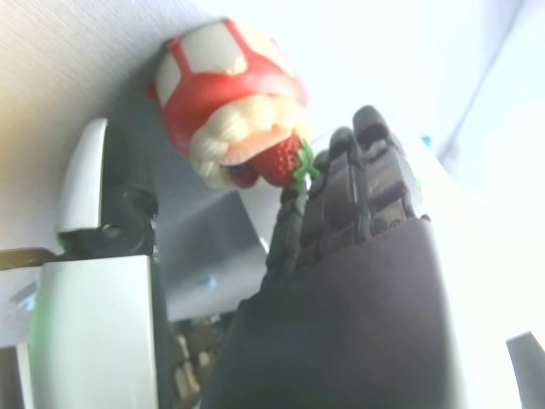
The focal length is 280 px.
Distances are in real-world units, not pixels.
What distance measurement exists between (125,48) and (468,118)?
358 millimetres

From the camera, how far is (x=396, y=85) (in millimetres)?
218

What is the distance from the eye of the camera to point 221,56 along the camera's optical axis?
0.339 ft

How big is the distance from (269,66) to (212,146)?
1.48 inches

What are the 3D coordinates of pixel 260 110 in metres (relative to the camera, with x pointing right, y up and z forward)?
(-0.012, 0.040, 0.104)

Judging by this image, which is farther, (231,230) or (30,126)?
(231,230)

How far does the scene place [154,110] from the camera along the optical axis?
13.8cm

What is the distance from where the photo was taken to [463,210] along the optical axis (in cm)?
18.6

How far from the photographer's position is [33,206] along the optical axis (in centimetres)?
15.6

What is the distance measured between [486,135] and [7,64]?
0.397 meters

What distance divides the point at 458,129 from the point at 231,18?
0.336 m

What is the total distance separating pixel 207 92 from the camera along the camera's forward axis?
0.102 metres

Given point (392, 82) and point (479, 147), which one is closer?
point (392, 82)

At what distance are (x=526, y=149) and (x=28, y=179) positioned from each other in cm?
40.1

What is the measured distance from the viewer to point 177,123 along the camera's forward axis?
0.362 feet

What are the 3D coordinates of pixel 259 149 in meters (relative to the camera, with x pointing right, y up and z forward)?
(-0.013, 0.028, 0.114)

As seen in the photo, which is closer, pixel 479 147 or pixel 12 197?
pixel 12 197

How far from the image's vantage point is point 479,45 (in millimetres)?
221

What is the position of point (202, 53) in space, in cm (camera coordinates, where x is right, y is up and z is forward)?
(-3.4, 6.2, 10.5)

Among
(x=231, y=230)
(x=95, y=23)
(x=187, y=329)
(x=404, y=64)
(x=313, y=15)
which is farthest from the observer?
(x=187, y=329)

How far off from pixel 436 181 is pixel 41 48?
0.216 m

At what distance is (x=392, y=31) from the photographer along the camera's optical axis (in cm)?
16.8

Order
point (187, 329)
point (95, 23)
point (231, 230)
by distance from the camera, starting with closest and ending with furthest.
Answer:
point (95, 23)
point (231, 230)
point (187, 329)
